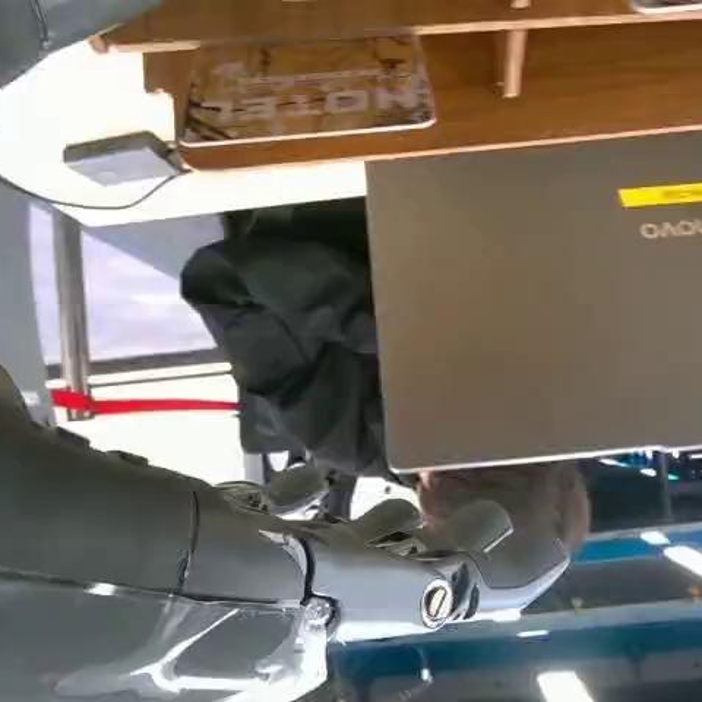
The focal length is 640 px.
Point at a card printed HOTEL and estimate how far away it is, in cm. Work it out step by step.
Position in the image: (306, 88)
Edge pixels: (179, 96), (429, 81)
Apparent size = √((429 - 179)² + (96 - 81)²) = 250 px
True size ≈ 5.7 cm
Distance from the camera = focal length · true size / apparent size = 640 · 5.7 / 250 = 14.6 cm
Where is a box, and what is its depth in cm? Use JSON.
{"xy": [657, 73], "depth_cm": 18.5}
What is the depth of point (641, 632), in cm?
373.7
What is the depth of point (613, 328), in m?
0.324
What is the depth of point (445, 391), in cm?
31.3
